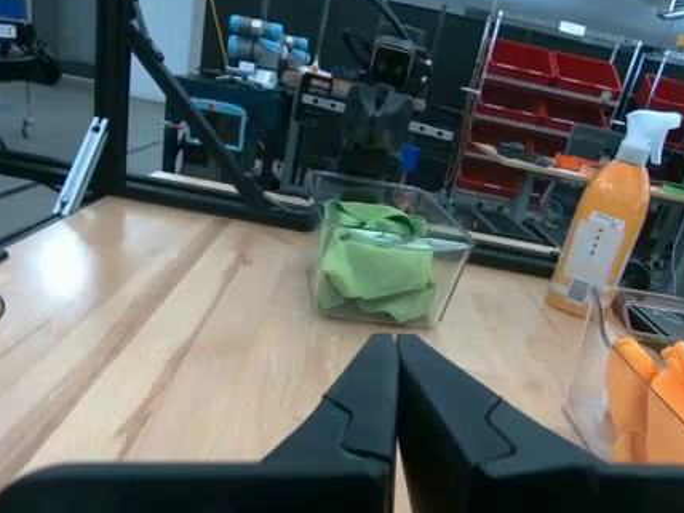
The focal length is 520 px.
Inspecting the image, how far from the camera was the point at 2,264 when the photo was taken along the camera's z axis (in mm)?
487

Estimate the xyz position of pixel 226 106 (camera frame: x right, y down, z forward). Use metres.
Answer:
(-0.567, -0.736, 2.554)

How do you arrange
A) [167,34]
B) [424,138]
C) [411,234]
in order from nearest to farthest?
[411,234]
[424,138]
[167,34]

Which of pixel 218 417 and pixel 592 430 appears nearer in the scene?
pixel 218 417

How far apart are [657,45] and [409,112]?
4.458 m

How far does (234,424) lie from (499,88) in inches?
159.63

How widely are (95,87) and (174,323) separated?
416 mm

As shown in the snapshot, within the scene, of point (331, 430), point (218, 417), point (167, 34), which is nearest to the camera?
point (331, 430)

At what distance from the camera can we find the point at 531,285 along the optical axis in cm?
71.2

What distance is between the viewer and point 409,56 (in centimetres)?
56.9

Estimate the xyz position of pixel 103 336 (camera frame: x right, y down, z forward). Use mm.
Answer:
(-189, 63, 409)

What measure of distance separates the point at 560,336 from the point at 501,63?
3.813 metres

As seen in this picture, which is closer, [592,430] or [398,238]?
[592,430]

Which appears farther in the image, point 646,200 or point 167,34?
point 167,34

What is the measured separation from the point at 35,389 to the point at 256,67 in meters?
2.587

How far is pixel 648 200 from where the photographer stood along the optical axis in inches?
23.31

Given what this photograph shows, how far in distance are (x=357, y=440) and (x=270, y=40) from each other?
287.9 cm

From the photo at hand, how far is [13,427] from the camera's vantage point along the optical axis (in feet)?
0.997

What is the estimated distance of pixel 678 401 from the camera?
0.971ft

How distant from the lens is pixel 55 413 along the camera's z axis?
321 mm

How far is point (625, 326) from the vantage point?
0.389 m

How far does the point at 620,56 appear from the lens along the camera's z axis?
394.4 cm

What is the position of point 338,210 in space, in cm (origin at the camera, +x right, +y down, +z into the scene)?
(-0.4, -5.3, 60.3)
